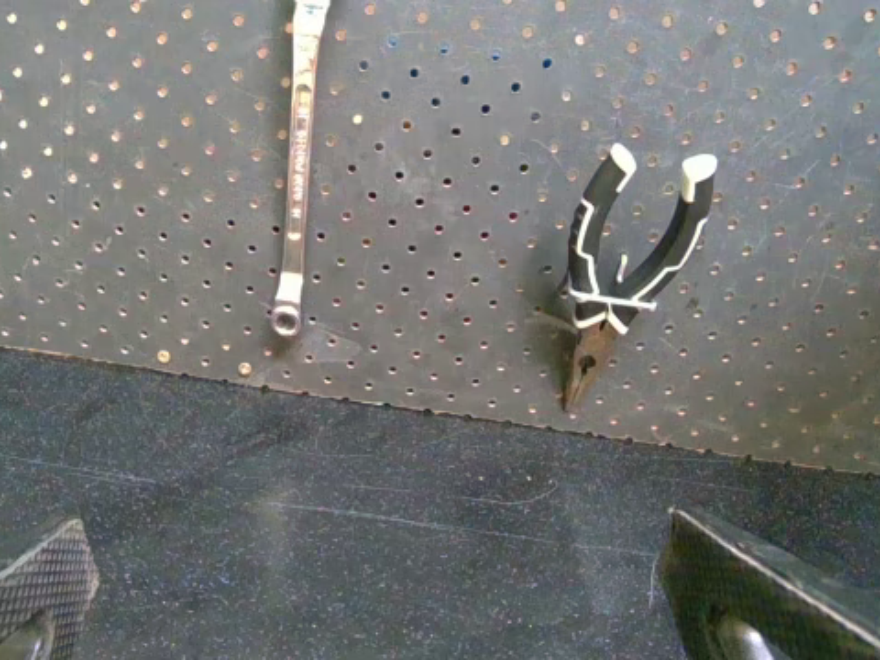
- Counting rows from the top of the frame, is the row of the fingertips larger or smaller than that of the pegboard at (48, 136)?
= larger
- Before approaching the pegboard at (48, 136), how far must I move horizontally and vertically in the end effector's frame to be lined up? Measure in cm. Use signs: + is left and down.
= +18.9, -2.5
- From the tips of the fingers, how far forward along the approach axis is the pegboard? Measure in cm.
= 25.4
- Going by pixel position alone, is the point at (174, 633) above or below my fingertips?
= below
